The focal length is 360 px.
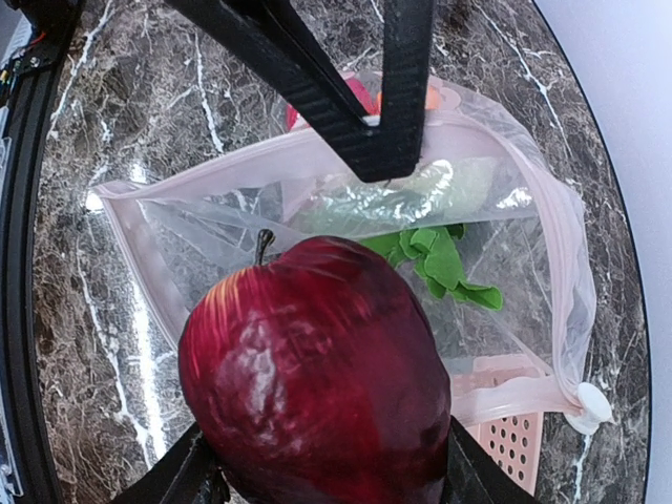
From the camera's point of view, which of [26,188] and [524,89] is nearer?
[26,188]

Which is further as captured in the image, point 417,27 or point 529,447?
point 529,447

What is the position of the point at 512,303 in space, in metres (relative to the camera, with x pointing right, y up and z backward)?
(0.185, -0.051, -0.321)

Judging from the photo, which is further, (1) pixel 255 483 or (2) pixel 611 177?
(2) pixel 611 177

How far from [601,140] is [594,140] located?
35mm

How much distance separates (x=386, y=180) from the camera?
0.305ft

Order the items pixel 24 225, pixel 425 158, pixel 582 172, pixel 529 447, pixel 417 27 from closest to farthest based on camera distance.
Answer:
1. pixel 417 27
2. pixel 425 158
3. pixel 529 447
4. pixel 24 225
5. pixel 582 172

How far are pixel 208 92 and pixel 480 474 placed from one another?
0.379 metres

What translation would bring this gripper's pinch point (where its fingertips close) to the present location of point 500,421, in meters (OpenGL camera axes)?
(0.151, -0.094, -0.170)

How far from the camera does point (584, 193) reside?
1.181 feet

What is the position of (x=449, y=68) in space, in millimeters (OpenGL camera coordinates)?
(147, 218, -373)

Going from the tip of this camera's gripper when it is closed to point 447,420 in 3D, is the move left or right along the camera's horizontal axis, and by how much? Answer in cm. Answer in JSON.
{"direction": "right", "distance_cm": 3.1}

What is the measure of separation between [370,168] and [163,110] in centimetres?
32.1

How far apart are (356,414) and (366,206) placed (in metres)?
0.062

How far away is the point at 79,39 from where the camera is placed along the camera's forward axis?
0.337 m

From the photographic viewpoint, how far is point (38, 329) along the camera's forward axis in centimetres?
26.8

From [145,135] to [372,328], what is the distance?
0.337 metres

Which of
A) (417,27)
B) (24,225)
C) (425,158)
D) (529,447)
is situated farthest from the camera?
(24,225)

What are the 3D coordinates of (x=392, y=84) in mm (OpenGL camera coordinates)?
(15, 37, -73)

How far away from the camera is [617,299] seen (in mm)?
337

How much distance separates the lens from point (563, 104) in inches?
15.23

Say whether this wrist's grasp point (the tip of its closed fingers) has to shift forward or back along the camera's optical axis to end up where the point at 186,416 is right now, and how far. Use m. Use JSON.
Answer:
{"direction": "forward", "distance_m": 0.178}

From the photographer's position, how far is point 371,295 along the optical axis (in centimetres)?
7.9

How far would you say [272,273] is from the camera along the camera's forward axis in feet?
0.255

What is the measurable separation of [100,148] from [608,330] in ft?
1.971

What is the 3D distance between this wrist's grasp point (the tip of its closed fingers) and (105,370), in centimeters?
27.1

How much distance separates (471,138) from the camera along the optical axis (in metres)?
0.084
